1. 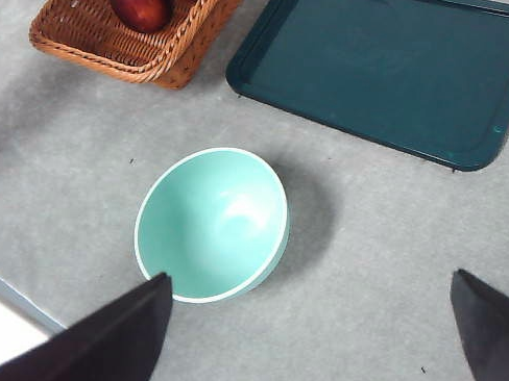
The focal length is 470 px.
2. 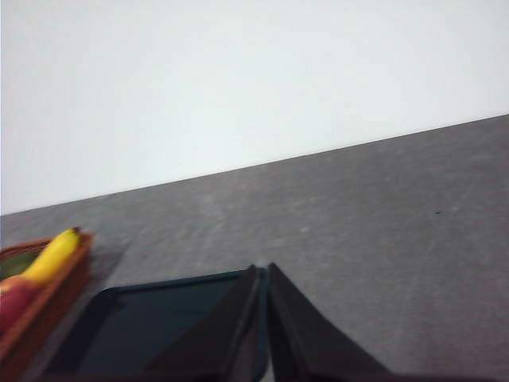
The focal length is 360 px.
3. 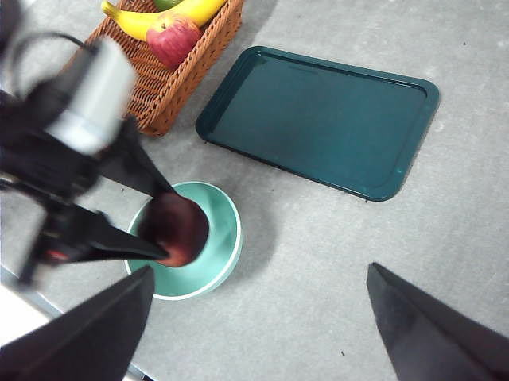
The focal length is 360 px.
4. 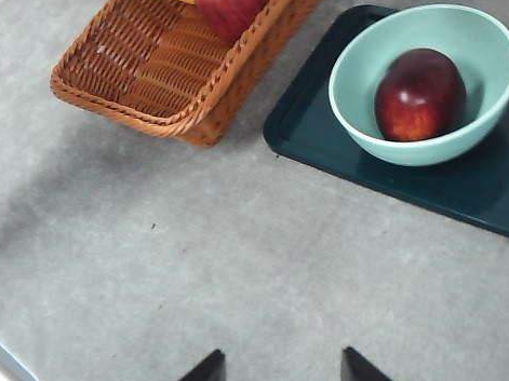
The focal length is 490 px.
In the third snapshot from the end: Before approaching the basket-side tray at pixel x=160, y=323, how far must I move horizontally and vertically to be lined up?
Roughly 4.9 inches to the left and 9.4 inches down.
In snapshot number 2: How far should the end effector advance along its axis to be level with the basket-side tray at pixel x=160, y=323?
9.8 inches in the pointing direction.
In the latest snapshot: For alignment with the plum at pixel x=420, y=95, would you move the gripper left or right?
Right, I think.
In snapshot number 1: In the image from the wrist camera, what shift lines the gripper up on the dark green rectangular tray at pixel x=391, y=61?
Move the gripper 2.8 inches to the right and 0.5 inches up.
